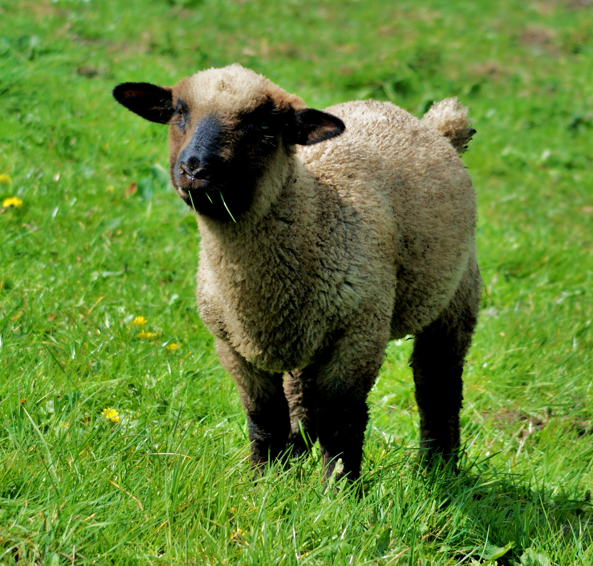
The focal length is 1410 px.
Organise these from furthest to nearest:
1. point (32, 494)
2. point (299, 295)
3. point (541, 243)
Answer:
point (541, 243)
point (299, 295)
point (32, 494)

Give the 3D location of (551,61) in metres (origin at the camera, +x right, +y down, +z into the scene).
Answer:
(4.75, -4.13, 26.25)

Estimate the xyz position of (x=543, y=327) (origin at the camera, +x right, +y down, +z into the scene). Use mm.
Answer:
(2056, 373, 11750)

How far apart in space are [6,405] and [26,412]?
1.55 ft

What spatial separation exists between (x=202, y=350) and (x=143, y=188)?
354 centimetres

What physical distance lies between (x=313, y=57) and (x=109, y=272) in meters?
13.0

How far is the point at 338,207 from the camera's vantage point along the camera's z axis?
696 cm

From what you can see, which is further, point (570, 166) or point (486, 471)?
point (570, 166)

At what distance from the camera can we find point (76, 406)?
260 inches

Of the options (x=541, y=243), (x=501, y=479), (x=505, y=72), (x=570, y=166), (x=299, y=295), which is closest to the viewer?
(x=299, y=295)

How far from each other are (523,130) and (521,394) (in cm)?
1214

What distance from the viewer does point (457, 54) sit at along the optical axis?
2448 cm

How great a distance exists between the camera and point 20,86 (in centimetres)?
1409

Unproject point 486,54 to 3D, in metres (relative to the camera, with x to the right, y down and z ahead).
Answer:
(3.41, -4.09, 25.25)

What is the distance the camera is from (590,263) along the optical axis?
14.6m

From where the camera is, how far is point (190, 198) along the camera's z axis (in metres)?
6.00

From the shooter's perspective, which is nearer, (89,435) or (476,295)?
(89,435)

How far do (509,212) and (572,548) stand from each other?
11.0m

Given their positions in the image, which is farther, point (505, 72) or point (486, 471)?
point (505, 72)

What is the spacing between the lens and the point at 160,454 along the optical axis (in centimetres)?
603

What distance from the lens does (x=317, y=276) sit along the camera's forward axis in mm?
6629

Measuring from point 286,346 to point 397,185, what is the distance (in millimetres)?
1418

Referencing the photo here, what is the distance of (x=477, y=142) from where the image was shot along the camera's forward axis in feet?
67.3
